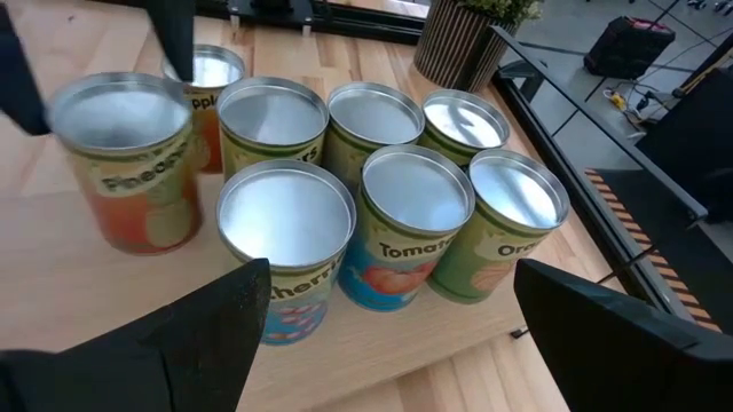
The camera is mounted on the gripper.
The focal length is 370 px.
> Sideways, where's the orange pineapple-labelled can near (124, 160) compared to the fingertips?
left 0.138 metres
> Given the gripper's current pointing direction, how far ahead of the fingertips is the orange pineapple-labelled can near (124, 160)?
0.096 metres
